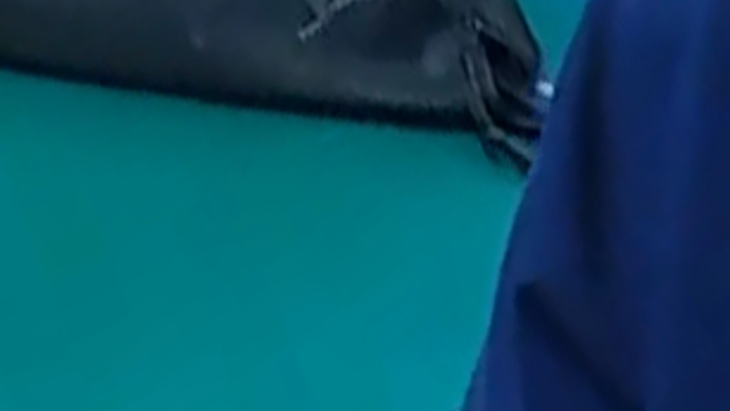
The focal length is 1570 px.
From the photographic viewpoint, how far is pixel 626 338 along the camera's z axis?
33.5cm

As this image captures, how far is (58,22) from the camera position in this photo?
642 mm

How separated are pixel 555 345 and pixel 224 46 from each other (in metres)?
0.347

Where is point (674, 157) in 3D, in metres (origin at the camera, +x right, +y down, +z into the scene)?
(0.062, -0.010, 0.323)

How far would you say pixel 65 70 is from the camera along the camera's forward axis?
2.118ft

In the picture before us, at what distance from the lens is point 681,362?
32.4cm

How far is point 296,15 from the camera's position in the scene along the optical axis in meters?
0.684

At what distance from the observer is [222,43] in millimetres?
673

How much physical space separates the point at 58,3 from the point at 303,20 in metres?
0.108

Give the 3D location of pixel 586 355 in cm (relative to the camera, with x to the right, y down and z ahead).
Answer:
(4.8, 3.3, 34.8)

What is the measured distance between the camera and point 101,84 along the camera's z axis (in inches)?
25.91

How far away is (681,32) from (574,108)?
0.038 meters

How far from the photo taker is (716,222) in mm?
317

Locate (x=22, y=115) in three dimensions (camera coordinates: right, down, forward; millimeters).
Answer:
(-143, -38, 649)

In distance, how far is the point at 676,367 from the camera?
0.325m

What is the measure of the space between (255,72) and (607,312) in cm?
36.9
